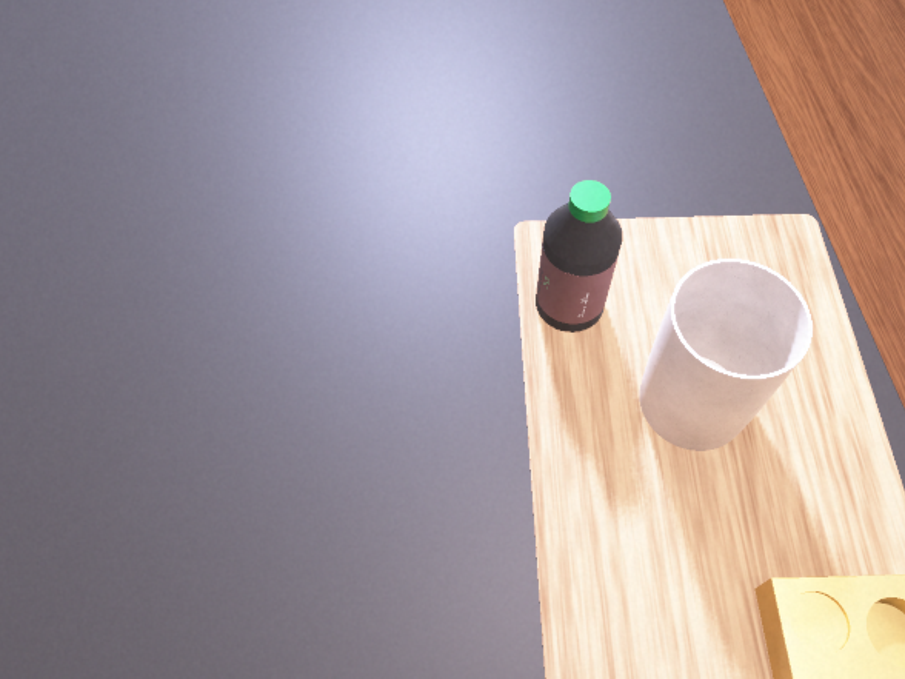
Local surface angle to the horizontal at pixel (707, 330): 88°
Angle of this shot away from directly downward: 29°
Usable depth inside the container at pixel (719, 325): 13.8 cm
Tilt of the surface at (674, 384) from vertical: 1°
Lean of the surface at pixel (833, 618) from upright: 89°
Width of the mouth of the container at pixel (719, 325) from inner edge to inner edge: 9.1 cm
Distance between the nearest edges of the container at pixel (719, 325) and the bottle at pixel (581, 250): 5.9 cm
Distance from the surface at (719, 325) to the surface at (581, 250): 13.6 cm
